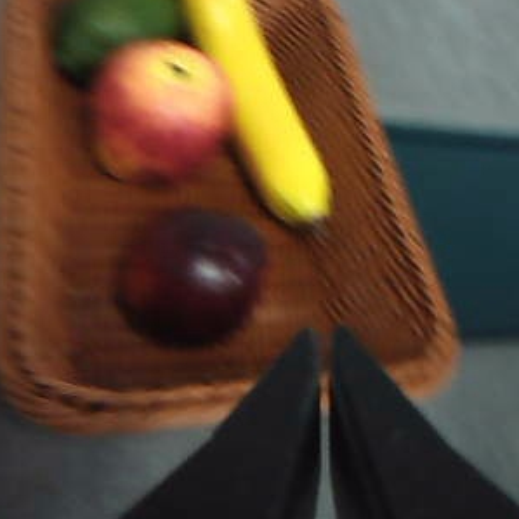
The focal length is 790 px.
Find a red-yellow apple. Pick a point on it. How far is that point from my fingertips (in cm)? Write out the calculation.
Where the fingertips would meet: at (332, 352), depth ≈ 12.3 cm
Red-yellow apple: at (160, 91), depth ≈ 37.1 cm
Forward = object depth − fingertip depth = 37.1 − 12.3 = 24.8 cm
Right of the fingertips ≈ -7.9 cm
Down from the fingertips ≈ -6.3 cm
Total distance = √(forward² + right² + down²) = √(24.8² + (-7.9)² + (-6.3)²) = 26.8 cm
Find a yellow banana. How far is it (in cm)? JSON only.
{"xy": [280, 153], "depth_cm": 41.2}
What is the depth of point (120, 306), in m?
0.36
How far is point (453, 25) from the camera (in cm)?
65.7
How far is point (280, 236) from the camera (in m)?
0.43
